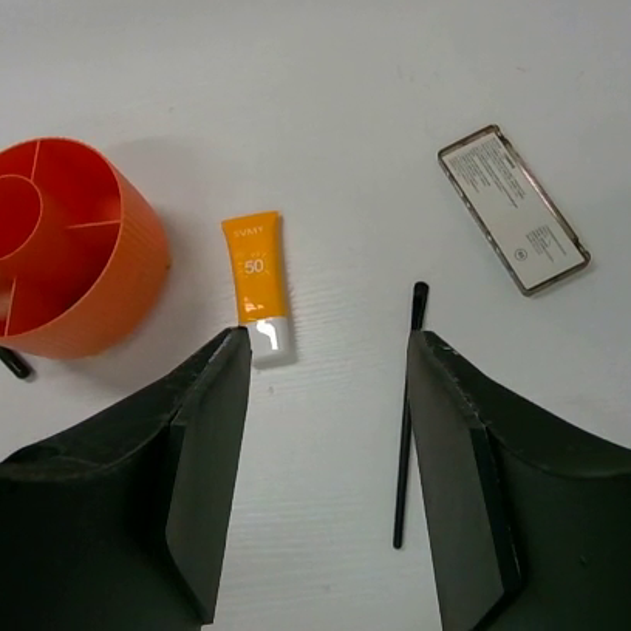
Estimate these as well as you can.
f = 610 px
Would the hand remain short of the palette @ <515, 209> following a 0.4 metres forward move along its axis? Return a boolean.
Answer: False
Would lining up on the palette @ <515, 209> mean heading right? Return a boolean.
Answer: True
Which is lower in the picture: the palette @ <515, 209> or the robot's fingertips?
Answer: The robot's fingertips
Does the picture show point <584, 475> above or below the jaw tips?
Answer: Below
